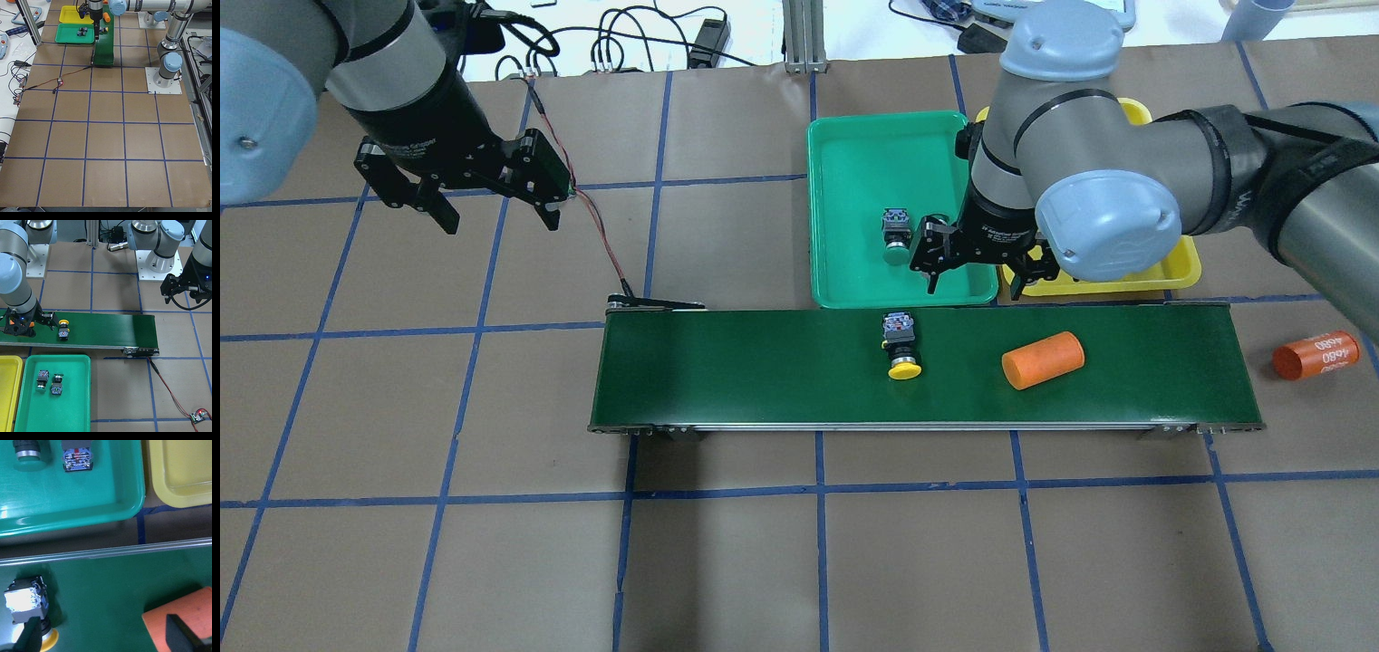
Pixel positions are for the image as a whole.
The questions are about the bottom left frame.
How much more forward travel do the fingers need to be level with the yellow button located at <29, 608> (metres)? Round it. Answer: 0.06 m
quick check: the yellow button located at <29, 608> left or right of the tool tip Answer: left
